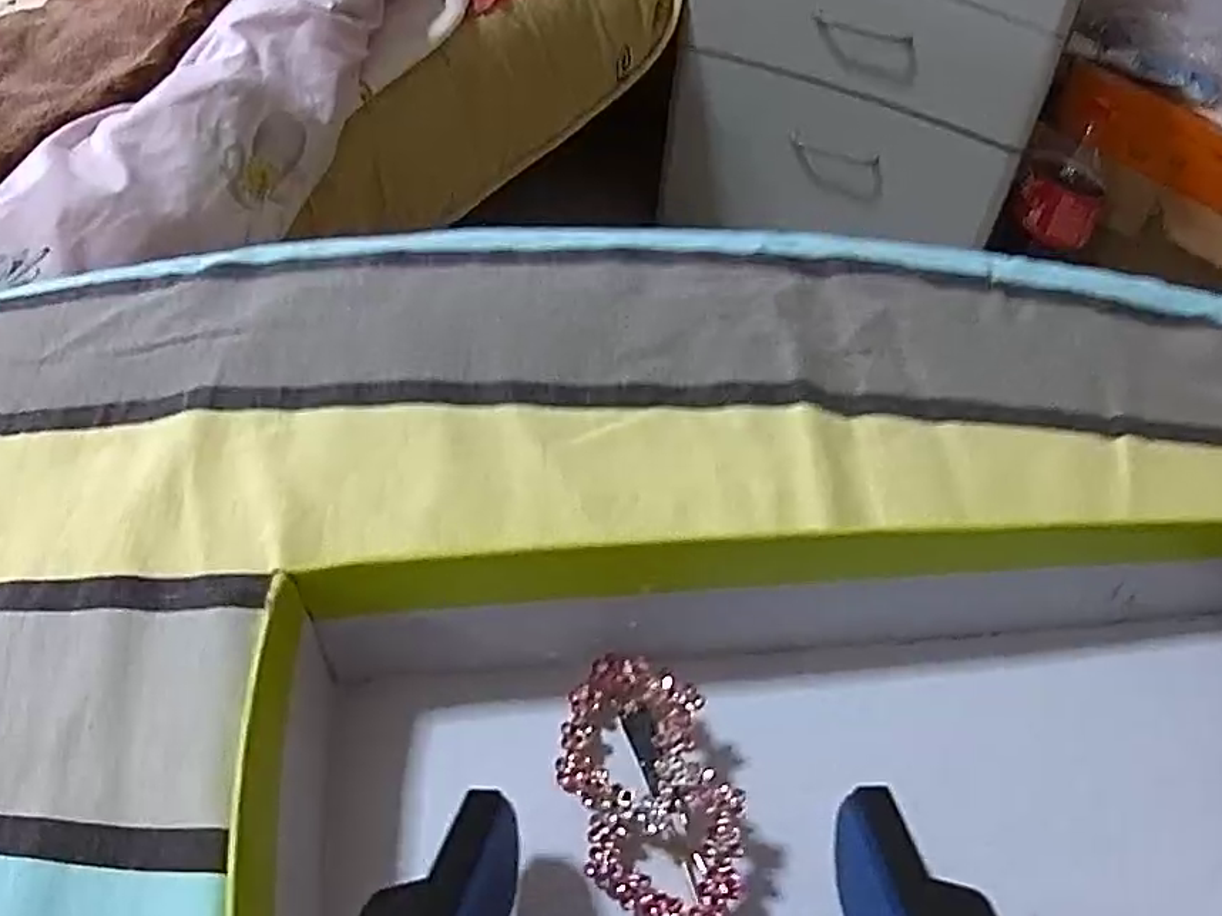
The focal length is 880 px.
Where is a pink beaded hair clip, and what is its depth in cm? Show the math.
Location: (688, 811)
Edge pixels: (586, 862), (742, 815)
Span in the image = √((742 - 586)² + (862 - 815)²) = 163 px
Physical span ≈ 2.7 cm
Depth = focal length · physical span / span in the image = 880 · 2.7 / 163 = 14.6 cm
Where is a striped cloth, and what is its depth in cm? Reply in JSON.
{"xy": [9, 747], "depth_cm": 13.1}
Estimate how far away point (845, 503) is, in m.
0.185
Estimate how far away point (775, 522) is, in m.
0.180
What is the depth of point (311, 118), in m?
0.419
